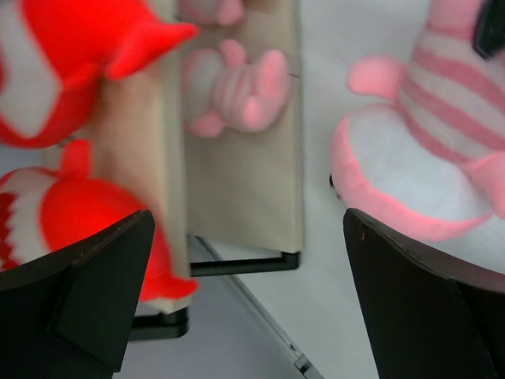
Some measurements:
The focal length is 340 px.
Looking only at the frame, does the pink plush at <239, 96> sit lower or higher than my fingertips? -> In the frame, the pink plush at <239, 96> appears higher than the fingertips.
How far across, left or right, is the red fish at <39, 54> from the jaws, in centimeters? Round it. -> Something like 15cm left.
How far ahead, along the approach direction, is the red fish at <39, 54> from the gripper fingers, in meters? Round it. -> Around 0.14m forward.
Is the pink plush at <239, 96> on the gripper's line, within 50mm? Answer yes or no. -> No
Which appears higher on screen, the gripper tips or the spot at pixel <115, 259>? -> In the picture, the gripper tips appear higher than the spot at pixel <115, 259>.
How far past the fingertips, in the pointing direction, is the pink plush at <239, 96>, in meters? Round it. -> The pink plush at <239, 96>: 0.24m.
